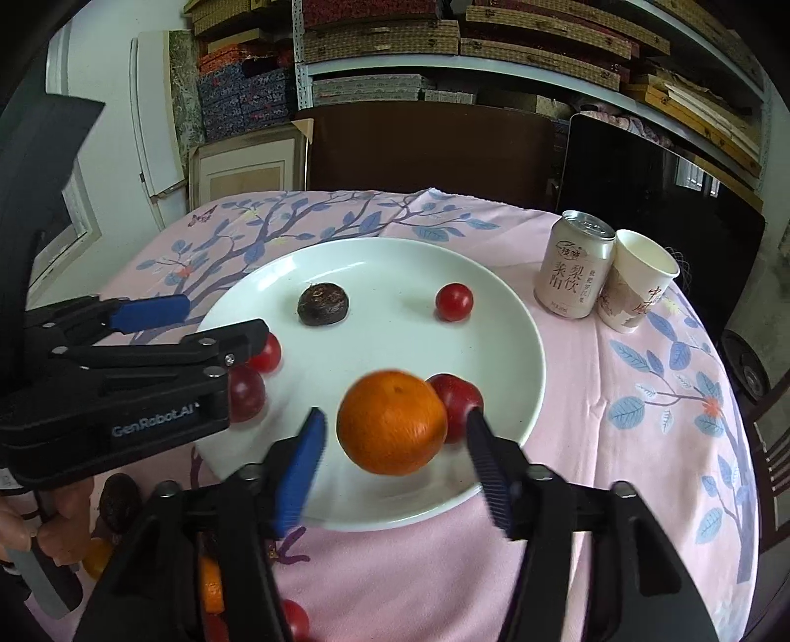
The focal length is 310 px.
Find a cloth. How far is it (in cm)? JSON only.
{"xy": [643, 409], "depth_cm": 17.8}
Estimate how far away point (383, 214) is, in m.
0.38
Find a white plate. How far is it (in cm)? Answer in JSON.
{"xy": [390, 279], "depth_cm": 28.0}
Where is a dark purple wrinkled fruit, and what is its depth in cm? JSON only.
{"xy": [325, 301], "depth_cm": 23.2}
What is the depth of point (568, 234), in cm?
21.4
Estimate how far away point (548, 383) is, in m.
0.21
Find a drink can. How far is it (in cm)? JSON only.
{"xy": [580, 253], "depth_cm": 21.0}
